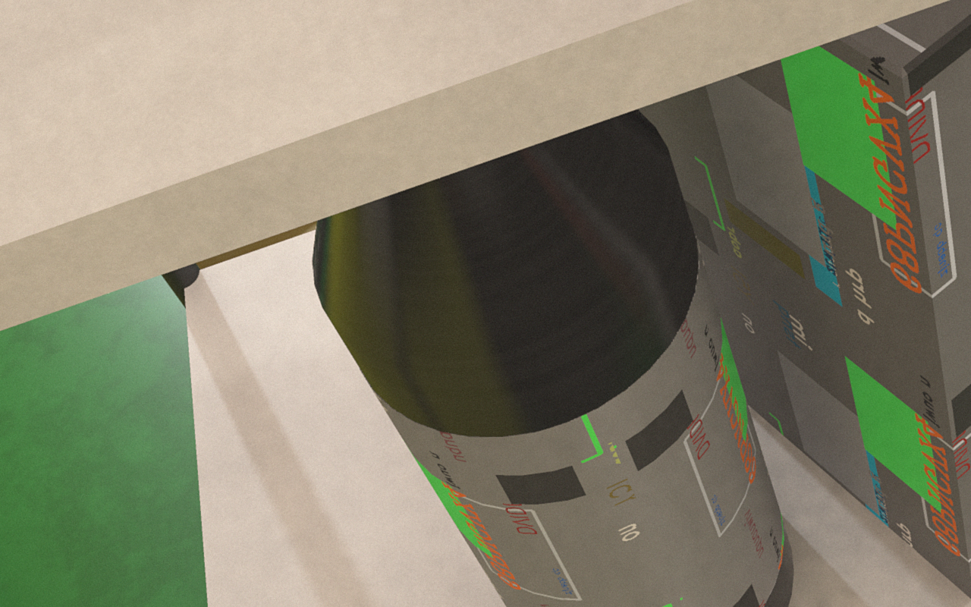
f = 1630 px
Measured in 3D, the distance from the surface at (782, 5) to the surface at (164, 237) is 0.075m.
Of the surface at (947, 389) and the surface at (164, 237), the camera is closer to the surface at (164, 237).
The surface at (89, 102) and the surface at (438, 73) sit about 0.045m from each other.
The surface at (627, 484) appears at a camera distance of 0.279m.
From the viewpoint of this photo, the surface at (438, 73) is 0.181m away.
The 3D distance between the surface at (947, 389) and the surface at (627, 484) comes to 0.057m.
